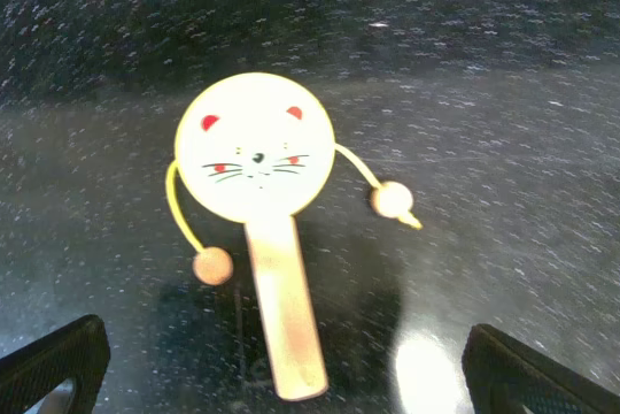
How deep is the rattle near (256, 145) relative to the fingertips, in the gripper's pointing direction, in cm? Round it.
3
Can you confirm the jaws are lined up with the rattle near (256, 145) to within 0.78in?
no
